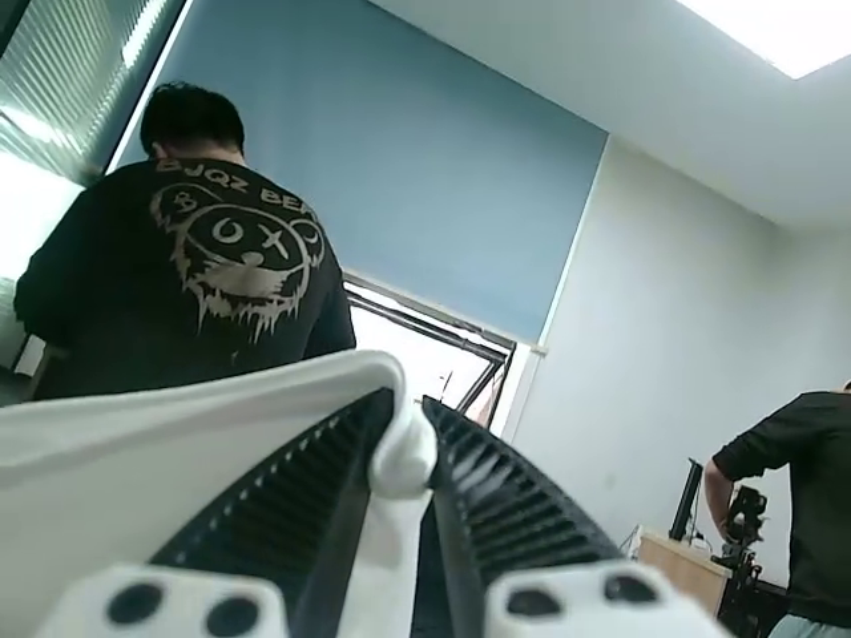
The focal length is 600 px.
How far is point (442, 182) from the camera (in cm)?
200.1
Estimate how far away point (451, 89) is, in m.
2.03
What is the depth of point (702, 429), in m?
2.25
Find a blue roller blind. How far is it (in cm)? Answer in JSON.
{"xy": [427, 174], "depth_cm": 199.0}
